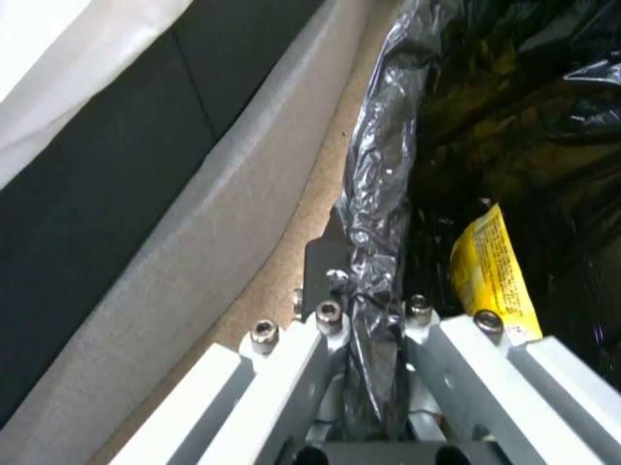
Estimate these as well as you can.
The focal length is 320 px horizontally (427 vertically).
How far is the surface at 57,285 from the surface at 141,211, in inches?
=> 3.7
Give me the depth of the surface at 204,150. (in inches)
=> 16.0
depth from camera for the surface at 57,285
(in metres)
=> 0.290
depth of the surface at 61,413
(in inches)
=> 13.3
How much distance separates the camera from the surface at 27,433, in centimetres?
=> 31.0
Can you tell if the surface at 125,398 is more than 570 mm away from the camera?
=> No.
